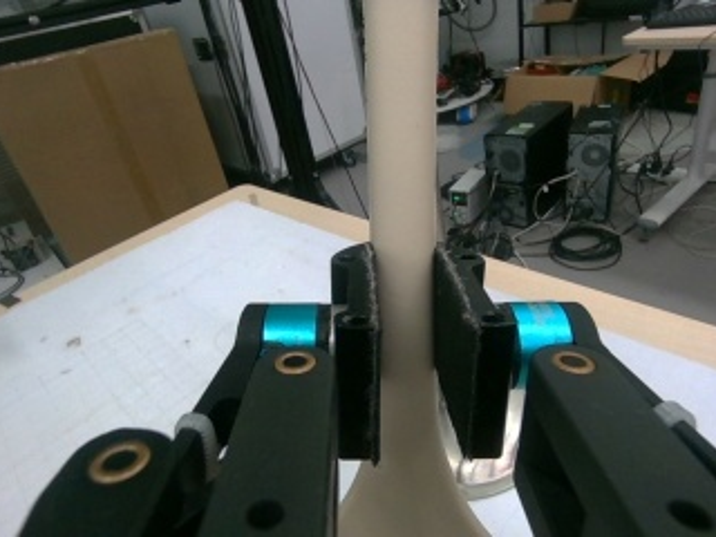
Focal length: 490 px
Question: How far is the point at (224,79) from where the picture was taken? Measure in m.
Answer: 1.514 meters

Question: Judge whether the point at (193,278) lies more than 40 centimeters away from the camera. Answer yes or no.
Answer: yes

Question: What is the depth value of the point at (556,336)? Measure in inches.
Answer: 3.1 inches

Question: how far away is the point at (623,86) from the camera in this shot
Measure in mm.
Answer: 2229 millimeters

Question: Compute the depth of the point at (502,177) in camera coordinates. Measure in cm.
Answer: 175.4 centimeters

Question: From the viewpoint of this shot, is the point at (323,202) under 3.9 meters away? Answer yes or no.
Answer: yes

